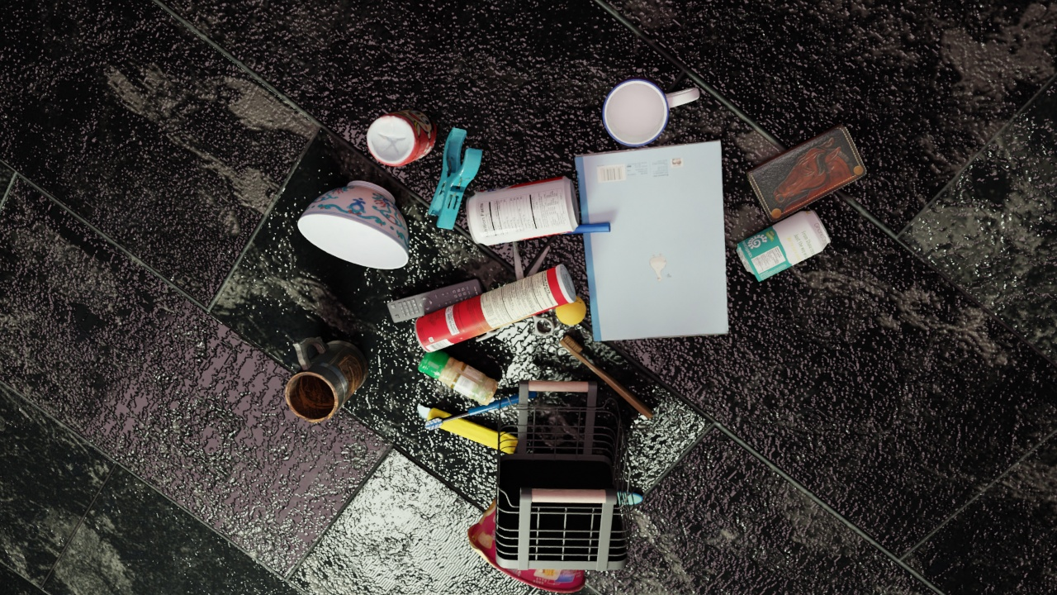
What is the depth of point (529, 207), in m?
0.923
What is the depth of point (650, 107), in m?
0.855
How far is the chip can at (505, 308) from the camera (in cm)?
100.1
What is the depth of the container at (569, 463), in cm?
97.1
